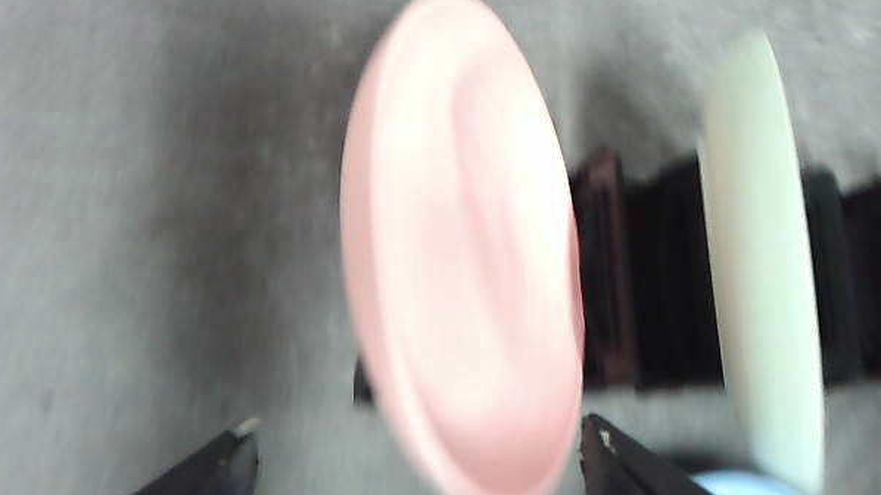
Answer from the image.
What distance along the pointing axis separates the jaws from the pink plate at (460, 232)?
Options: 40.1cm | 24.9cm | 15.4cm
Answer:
15.4cm
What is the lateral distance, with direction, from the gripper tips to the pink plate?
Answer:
1.5cm right
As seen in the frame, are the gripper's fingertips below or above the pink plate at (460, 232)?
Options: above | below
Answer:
below
